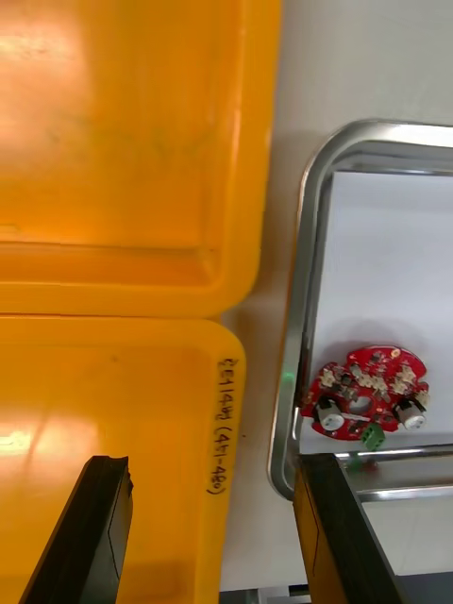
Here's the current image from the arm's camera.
Which sits further from the lens, point (38, 532) or point (378, 139)? Answer in JSON.

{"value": "point (38, 532)"}

What distance is point (377, 345) from the camera at? Give it in meters. Answer in JSON.

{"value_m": 0.251}

how far away is point (267, 117) from the camera in this shot
Give it in meters. Answer in JSON.

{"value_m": 0.151}

Of point (194, 288) and point (391, 210), which has the smaller depth? Answer in JSON.

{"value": "point (194, 288)"}

Say whether point (111, 137) is located less than 0.089 m from the camera that shot this. Answer in JSON.

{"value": false}

How far do you reckon point (378, 139) is from point (194, 288)? Give it in meters. Answer in JSON.

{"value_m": 0.128}

Compute the norm of the vector from point (391, 210) to point (377, 345). Give it in meters. Answer in JSON.

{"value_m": 0.090}

How distant is point (267, 117) from point (111, 137)? Give it in meters. Answer in JSON.

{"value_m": 0.098}

